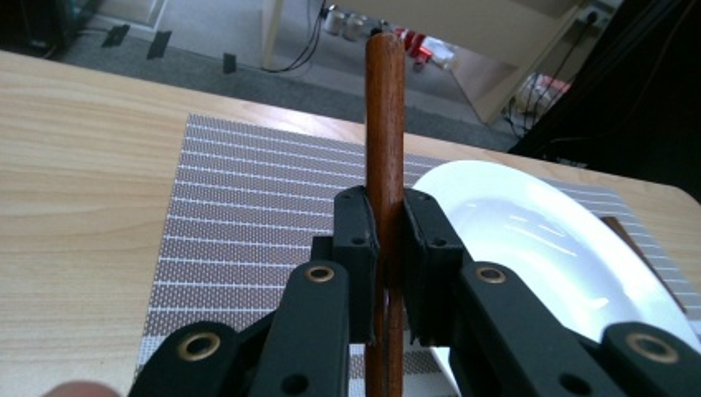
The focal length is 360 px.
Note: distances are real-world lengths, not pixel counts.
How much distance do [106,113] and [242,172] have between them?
0.301 ft

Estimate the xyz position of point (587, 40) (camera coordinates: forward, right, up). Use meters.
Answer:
(1.597, 1.064, 0.711)

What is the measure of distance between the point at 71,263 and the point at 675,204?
604 millimetres

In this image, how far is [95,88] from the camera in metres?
0.234

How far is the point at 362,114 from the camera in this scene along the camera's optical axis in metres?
1.561

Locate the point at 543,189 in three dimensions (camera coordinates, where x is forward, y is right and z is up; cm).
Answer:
(27.8, 15.0, 0.7)

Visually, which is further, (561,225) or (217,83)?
(217,83)

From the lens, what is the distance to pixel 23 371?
0.133 m

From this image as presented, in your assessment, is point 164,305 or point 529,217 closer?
point 164,305

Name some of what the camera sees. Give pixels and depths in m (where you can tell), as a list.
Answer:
- plate (536, 240): 0.265 m
- knife (384, 124)

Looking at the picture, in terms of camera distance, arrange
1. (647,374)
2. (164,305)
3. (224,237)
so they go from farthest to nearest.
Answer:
(224,237)
(164,305)
(647,374)

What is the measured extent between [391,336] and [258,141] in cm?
19.6

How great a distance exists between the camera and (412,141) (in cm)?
32.6

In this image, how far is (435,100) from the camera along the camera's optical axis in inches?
74.46

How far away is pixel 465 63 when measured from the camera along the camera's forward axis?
2.075 metres

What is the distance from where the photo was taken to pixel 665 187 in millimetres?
466

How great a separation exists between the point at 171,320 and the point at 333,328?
0.443ft

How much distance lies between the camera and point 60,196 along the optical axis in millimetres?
180
